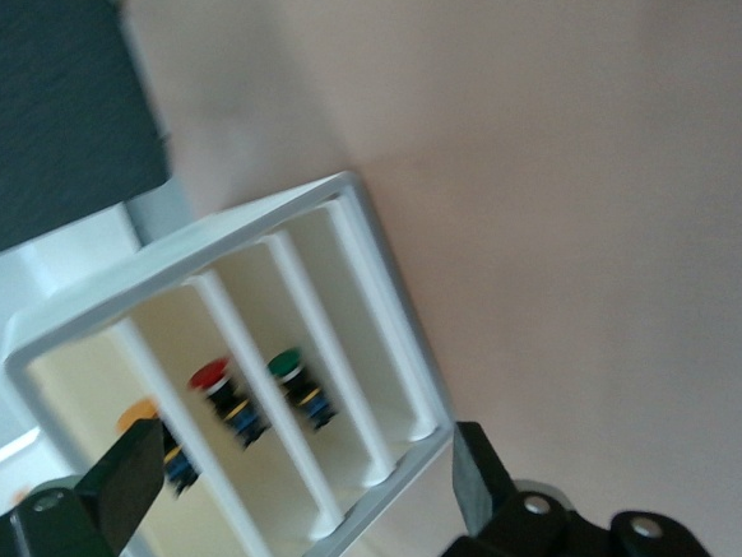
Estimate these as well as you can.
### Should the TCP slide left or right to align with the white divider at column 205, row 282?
left

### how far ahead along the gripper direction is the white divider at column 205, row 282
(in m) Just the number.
0.197

